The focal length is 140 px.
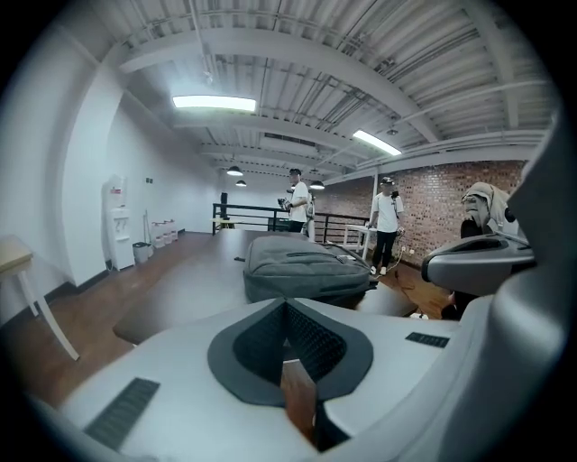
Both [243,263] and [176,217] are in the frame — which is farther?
[176,217]

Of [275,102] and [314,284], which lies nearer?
[314,284]

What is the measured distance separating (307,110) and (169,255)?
394.3 cm

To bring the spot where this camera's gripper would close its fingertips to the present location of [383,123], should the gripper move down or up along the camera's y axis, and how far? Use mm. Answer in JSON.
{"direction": "up", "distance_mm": 2240}

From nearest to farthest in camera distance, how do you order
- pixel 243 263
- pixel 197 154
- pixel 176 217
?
pixel 243 263 → pixel 176 217 → pixel 197 154

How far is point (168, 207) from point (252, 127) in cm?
276.5

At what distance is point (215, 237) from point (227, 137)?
160.32 inches

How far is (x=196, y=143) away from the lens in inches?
139.08

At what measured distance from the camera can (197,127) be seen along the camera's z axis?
281.1 cm

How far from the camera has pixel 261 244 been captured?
17.90 inches

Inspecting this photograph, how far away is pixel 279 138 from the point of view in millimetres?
3267

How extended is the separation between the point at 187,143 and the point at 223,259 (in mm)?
4358

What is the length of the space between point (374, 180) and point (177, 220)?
600.2cm

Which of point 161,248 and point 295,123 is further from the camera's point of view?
point 295,123

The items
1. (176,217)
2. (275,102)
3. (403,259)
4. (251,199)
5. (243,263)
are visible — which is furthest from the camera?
(251,199)

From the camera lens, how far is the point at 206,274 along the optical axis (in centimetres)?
42.8

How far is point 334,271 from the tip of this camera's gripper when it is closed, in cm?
29.4

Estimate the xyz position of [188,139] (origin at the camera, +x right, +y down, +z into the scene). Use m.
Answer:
(-2.769, -2.547, 3.058)

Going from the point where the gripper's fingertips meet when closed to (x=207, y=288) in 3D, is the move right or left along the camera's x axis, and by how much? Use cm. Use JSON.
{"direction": "left", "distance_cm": 23.5}

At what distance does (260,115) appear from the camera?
2.545m

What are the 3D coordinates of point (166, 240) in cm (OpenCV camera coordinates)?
(-265.4, 31.3, 248.7)

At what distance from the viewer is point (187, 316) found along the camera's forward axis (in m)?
0.234

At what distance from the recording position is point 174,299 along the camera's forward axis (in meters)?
0.271

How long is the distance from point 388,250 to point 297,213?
1768mm

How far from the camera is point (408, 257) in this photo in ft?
8.497

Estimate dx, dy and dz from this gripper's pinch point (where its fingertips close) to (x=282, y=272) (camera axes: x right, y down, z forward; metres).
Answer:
(-0.012, 0.063, 0.221)

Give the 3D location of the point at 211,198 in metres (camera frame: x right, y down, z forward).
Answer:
(-3.302, -1.263, 5.684)
